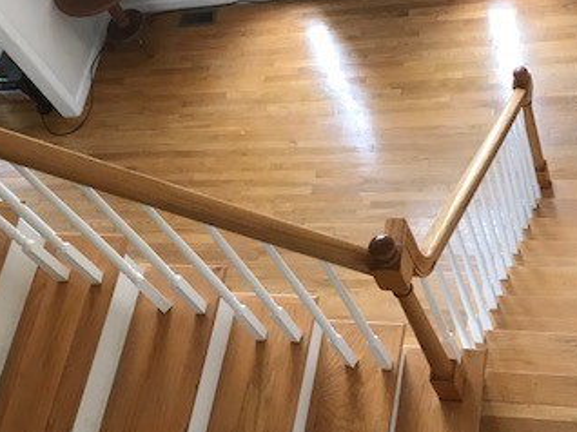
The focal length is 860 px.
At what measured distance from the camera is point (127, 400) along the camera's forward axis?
247 centimetres

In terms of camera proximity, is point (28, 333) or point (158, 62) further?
point (158, 62)

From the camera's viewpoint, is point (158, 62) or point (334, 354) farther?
point (158, 62)

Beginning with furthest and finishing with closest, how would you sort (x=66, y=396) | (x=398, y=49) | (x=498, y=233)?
(x=398, y=49), (x=498, y=233), (x=66, y=396)

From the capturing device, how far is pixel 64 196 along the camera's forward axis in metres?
4.81

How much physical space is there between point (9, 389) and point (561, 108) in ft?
10.3

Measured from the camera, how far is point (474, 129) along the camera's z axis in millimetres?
4553

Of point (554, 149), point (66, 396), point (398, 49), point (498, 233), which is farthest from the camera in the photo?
point (398, 49)

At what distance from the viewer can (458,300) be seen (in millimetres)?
3911

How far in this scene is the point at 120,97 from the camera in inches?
218

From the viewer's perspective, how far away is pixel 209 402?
8.14ft

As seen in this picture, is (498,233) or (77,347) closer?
(77,347)

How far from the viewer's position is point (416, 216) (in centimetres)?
430

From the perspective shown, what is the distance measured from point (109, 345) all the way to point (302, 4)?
355cm

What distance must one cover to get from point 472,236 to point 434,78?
2073 mm

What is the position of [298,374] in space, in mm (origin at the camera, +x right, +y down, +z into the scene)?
(29, 457, 2452)

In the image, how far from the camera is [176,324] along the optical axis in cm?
256

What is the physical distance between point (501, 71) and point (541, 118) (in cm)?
43

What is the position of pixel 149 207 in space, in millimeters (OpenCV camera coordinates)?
(-319, -17, 2001)

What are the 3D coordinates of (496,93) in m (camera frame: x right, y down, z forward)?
(1.12, -0.65, 4.67)

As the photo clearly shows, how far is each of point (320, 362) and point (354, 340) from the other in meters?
0.12

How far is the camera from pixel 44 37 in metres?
5.32

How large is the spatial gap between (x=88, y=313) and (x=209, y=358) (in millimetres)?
387
